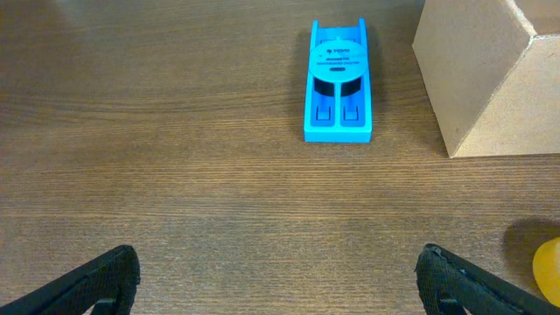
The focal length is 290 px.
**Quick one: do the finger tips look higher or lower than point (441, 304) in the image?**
higher

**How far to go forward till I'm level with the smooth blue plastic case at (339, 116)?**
approximately 5.7 inches

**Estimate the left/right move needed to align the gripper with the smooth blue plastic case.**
right by 1.8 inches

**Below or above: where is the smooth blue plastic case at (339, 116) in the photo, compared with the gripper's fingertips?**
above

